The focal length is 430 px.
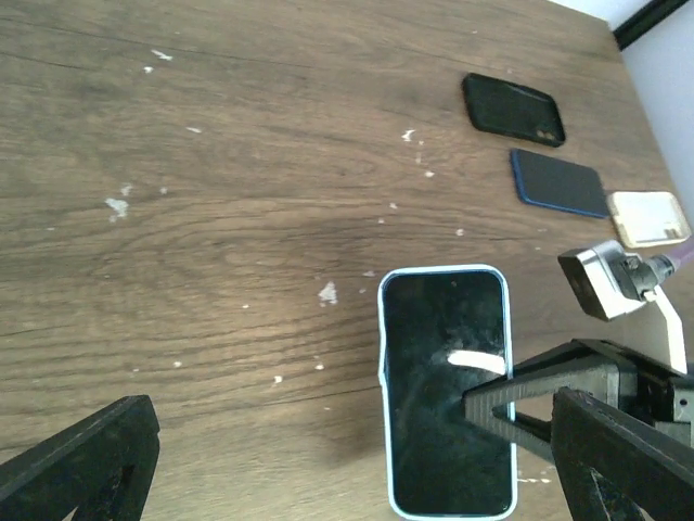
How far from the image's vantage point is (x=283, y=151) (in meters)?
0.364

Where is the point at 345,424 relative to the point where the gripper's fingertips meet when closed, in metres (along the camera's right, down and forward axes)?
(-0.005, 0.084, 0.218)

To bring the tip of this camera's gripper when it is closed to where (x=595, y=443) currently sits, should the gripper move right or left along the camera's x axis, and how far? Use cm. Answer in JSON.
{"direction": "right", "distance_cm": 4.5}

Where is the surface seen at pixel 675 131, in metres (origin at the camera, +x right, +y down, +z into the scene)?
(0.534, -0.218, 0.693)

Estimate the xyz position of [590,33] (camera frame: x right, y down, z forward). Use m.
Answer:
(0.393, -0.380, 0.690)

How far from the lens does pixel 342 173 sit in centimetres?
38.4

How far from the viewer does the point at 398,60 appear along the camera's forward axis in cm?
46.6

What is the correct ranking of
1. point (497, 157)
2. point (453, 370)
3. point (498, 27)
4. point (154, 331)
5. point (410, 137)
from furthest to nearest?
1. point (498, 27)
2. point (497, 157)
3. point (410, 137)
4. point (154, 331)
5. point (453, 370)

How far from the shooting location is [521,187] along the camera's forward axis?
0.479 metres

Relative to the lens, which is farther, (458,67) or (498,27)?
(498,27)

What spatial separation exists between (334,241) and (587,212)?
0.344 m

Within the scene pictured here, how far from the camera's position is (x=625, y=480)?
0.070 metres

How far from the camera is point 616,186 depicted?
0.578m

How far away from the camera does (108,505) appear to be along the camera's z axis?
8.0 cm

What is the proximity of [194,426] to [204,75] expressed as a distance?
0.906 feet

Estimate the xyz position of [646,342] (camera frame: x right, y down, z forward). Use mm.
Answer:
(161, 43, 229)

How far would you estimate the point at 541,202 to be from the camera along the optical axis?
48.5 cm

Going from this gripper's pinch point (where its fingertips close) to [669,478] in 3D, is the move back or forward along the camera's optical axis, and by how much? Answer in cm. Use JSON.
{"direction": "back", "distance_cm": 3.5}

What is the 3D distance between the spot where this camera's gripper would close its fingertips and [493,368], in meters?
0.177

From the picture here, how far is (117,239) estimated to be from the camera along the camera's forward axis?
285 millimetres

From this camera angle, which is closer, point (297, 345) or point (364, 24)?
point (297, 345)

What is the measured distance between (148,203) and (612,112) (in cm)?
66.3

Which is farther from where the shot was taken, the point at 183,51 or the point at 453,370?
the point at 183,51

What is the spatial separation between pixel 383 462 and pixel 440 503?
7.3cm

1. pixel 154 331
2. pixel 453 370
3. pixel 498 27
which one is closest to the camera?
pixel 453 370

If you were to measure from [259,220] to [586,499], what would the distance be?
0.952 ft

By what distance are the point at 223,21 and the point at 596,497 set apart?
43.2 centimetres
